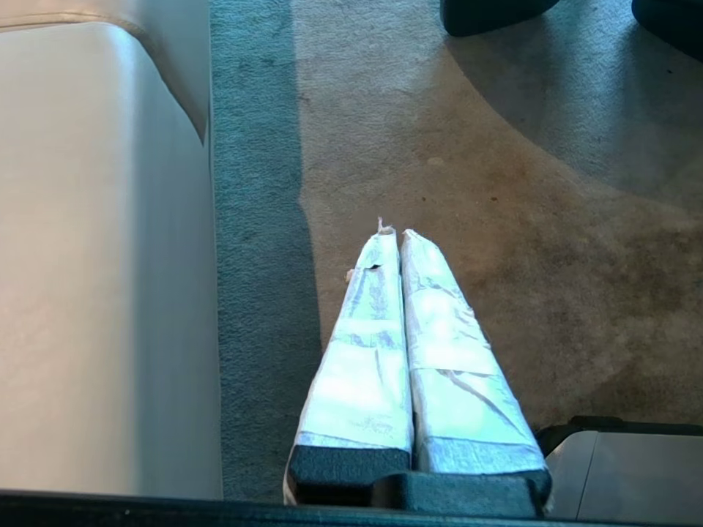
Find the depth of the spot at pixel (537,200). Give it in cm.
roughly 81.0 centimeters
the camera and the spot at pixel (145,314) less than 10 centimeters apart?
nope
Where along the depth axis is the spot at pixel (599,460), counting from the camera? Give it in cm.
roughly 46.8 centimeters
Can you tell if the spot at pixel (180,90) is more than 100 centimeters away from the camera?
nope
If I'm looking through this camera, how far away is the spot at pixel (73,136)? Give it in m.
roughly 0.383 meters
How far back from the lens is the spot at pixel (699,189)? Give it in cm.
roughly 81.0 centimeters
